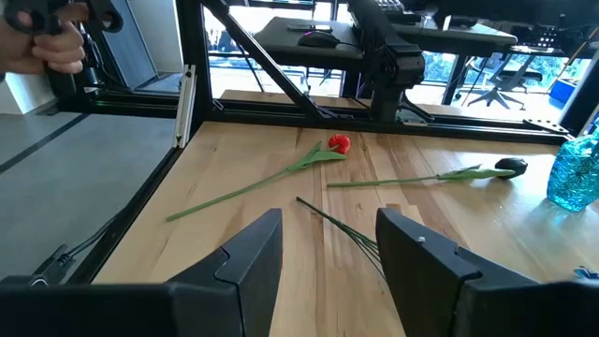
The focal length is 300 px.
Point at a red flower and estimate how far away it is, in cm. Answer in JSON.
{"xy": [340, 139], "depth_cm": 51.3}
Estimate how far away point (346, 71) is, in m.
0.94
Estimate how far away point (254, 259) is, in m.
0.07
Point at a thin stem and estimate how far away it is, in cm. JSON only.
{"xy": [277, 174], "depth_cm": 46.0}
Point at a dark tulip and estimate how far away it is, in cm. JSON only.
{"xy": [515, 164], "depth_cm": 48.6}
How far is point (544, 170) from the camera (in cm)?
53.5
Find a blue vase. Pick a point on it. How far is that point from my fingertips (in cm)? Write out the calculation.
Where the fingertips would meet: pixel (336, 221), depth: about 10.9 cm
Blue vase: pixel (573, 186), depth: about 42.6 cm
Ahead = object depth - fingertip depth = 42.6 - 10.9 = 31.7 cm
Right of the fingertips: about 36.7 cm
Down from the fingertips: about 0.5 cm
Distance = sqrt(ahead^2 + right^2 + down^2) = sqrt(31.7^2 + 36.7^2 + 0.5^2) = 48.5 cm
